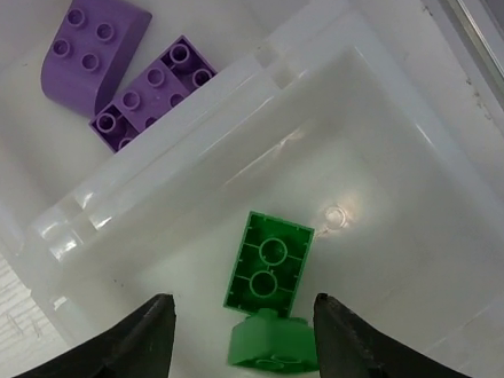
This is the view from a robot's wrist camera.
Toward which side of the frame must the purple brick near (102, 29) be moved to get to the green brick near (275, 244)? Say left or right.
=> Right
Considering only the vertical axis of the image, is the green brick near (275, 244) down or up from the purple brick near (102, 29)?
=> Down
Do you think the green brick near (275, 244) is too wide for the gripper fingers if they open to 0.073 m? Answer yes or no.
=> No
